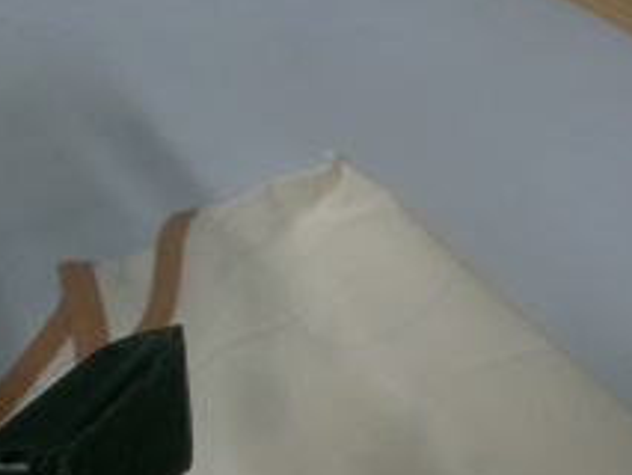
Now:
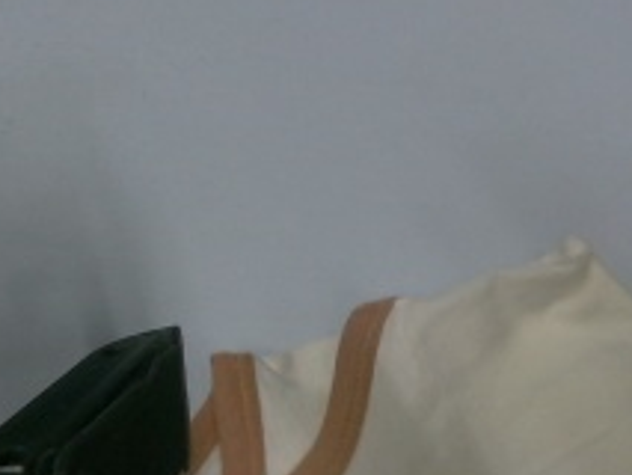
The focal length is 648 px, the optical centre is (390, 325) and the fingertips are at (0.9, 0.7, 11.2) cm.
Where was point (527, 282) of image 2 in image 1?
[295, 182]
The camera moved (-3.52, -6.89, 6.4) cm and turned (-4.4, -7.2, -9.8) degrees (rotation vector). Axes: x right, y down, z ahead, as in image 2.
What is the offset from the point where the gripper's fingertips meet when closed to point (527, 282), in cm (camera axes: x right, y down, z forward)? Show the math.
Same point in image 1: (295, 182)
Lens distortion: small
Corrected for the turn = (295, 182) rotated by (4.4, 7.2, 9.8) degrees = (406, 123)
Disparity in y = 123 - 282 = -159 px
Pixels from centre = 123 - 325 = -202 px
Depth = (focal length * move down - pixels from centre * move ahead) / disparity = (648 * (-6.89) - (-202) * 6.4) / (-159) = (-4464.72 - (-1292.8)) / (-159) = -3171.92 / (-159) = 19.9 cm
Right of the camera = (x - centre x) * depth / focal length = (527 - 390) * 19.9 / 648 = 4.2 cm
Down from the camera = (y - centre y) * depth / focal length = (282 - 325) * 19.9 / 648 = -1.3 cm
From the fingertips = (right, down, depth) - fingertips = (4.2, -1.3, 19.9) - (0.9, 0.7, 11.2) = (3.3, -2.0, 8.7) cm
Between the fingers? no
